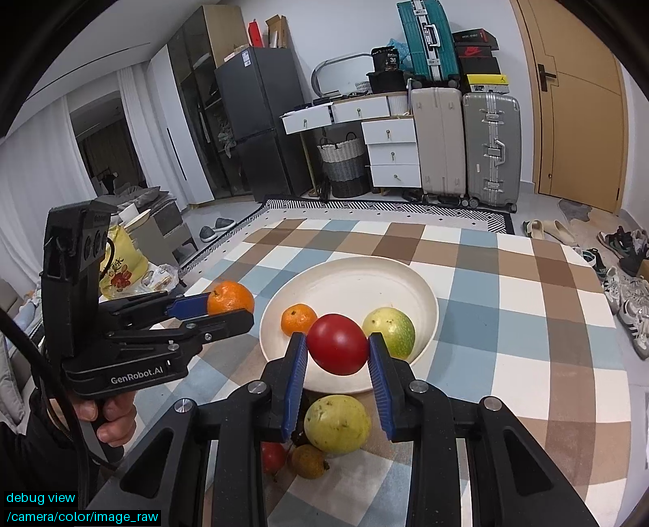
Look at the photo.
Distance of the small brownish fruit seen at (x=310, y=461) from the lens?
About 0.148 m
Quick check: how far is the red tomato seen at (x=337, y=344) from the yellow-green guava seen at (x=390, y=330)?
About 0.107 m
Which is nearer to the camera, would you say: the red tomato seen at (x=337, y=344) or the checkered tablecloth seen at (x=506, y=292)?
The red tomato
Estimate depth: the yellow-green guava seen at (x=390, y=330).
About 0.205 m
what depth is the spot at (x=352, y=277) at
About 0.339 m
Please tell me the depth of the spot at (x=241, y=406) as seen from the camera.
About 0.066 m
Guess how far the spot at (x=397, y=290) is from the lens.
About 0.301 m
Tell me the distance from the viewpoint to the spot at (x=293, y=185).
About 2.050 m
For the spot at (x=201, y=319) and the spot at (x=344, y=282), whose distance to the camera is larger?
The spot at (x=344, y=282)
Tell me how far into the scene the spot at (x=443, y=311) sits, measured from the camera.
About 0.267 m
